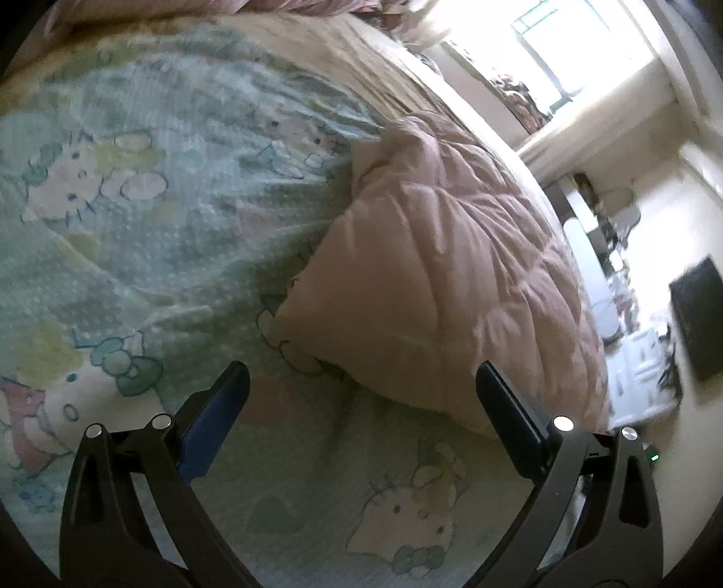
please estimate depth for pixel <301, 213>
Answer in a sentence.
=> Pixel <301, 213> has a depth from the camera of 20 cm.
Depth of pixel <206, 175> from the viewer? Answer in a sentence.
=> The camera is separated from pixel <206, 175> by 16 cm.
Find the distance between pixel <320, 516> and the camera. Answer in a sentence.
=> By my estimate, pixel <320, 516> is 11 cm from the camera.
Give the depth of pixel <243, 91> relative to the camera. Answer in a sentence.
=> Looking through the camera, pixel <243, 91> is about 22 cm away.
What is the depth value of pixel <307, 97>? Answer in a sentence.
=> The camera's distance to pixel <307, 97> comes out to 28 cm.
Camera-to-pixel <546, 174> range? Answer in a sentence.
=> In this image, the depth of pixel <546, 174> is roughly 213 cm.
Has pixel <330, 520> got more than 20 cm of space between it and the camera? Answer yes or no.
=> no
